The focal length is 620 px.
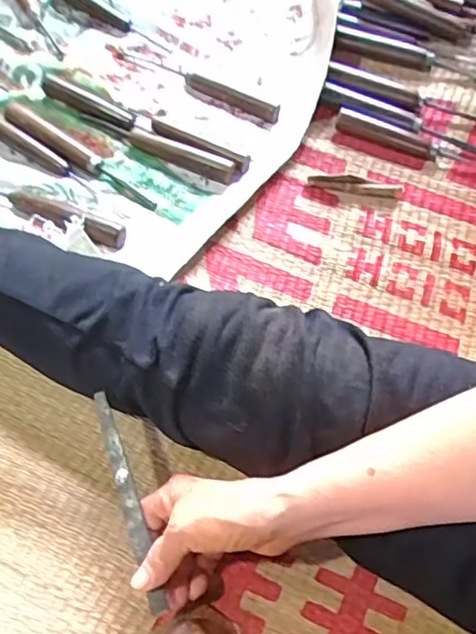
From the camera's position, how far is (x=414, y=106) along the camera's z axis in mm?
625

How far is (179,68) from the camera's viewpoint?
0.652 metres

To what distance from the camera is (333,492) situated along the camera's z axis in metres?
0.371

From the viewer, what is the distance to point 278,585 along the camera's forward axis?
1.497 ft

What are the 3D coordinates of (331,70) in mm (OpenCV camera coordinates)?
(93, -244, 625)

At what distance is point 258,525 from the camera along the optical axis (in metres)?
0.381

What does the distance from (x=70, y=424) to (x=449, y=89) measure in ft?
1.637

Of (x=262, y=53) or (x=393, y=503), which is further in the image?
(x=262, y=53)

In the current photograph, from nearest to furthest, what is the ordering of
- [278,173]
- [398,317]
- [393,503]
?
[393,503] → [398,317] → [278,173]

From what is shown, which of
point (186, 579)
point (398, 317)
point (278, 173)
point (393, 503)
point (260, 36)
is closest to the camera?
point (393, 503)

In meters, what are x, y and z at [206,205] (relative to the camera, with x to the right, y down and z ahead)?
(-0.029, -0.105, 0.590)

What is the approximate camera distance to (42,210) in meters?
0.574

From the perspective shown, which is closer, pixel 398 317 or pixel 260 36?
pixel 398 317

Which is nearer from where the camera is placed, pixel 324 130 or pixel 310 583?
pixel 310 583

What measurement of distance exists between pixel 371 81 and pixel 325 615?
502 mm

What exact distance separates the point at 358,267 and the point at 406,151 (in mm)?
135

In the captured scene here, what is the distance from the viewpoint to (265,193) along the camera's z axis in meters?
0.600

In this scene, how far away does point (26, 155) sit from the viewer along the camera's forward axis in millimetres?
605

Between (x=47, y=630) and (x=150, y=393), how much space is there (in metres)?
0.199

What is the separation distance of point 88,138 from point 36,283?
20.9cm

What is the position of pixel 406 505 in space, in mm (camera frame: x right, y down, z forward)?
(101, 113, 361)

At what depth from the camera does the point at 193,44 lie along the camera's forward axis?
66.5cm

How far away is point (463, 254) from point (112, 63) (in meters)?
0.403
